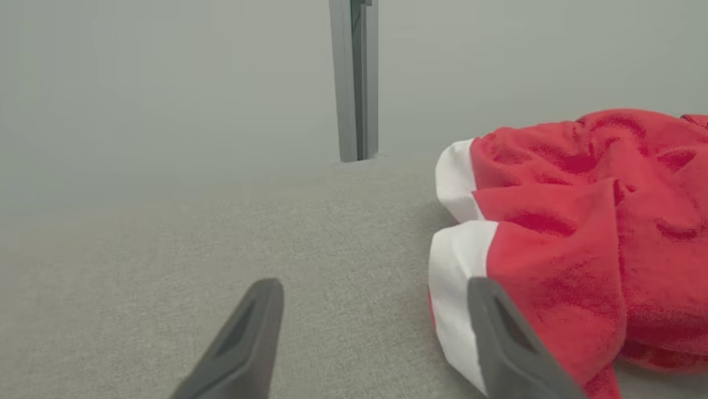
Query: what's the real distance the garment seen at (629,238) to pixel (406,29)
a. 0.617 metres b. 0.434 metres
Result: a. 0.617 metres
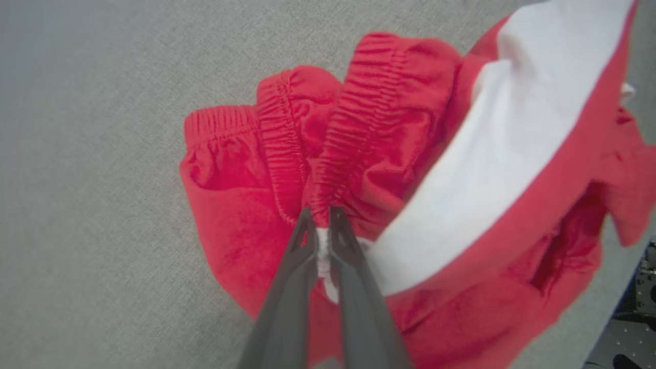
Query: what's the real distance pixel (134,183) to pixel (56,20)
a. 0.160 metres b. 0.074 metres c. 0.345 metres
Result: a. 0.160 metres
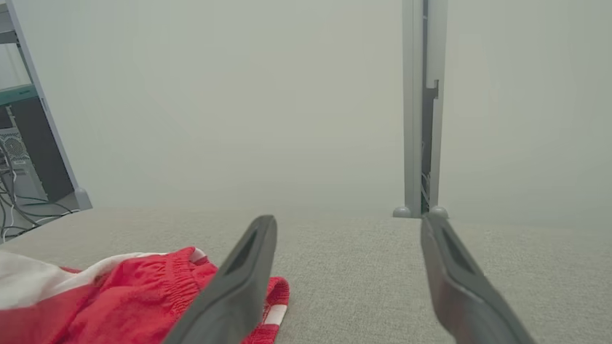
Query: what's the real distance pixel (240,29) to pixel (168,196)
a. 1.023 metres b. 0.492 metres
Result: b. 0.492 metres
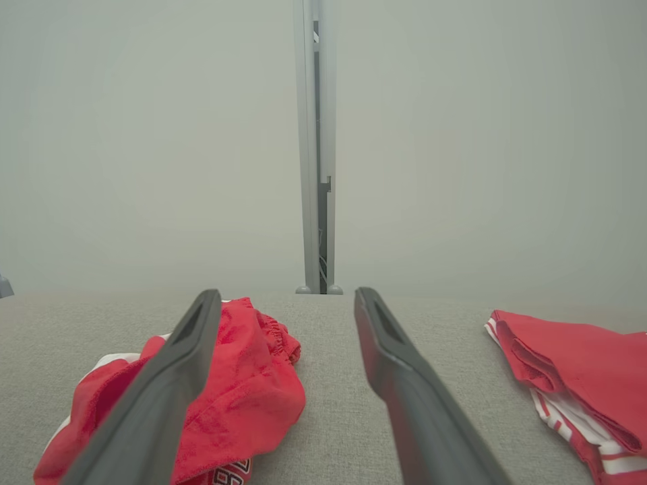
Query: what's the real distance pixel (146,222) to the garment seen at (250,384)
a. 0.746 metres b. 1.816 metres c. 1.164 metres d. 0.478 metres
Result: a. 0.746 metres
